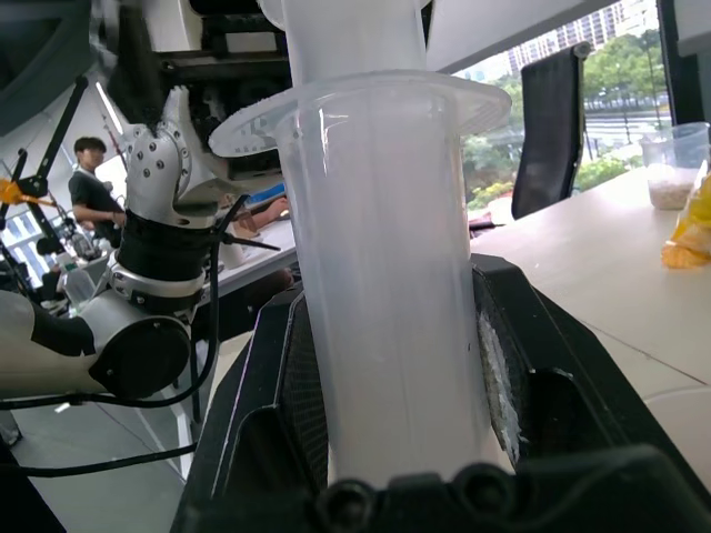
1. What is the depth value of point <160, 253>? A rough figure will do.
From where the picture was taken, point <160, 253> is about 0.29 m away.
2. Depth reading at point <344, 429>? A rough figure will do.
From where the picture was taken, point <344, 429> is about 0.08 m away.
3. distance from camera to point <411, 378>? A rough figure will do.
By my estimate, point <411, 378> is 0.08 m from the camera.
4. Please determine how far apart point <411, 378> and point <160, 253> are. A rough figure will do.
Point <411, 378> and point <160, 253> are 0.25 m apart.
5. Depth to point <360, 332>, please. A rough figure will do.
The distance from the camera to point <360, 332> is 0.08 m.
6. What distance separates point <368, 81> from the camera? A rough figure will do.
The camera is separated from point <368, 81> by 0.07 m.
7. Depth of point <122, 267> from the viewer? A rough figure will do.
The z-distance from the camera to point <122, 267> is 0.31 m.
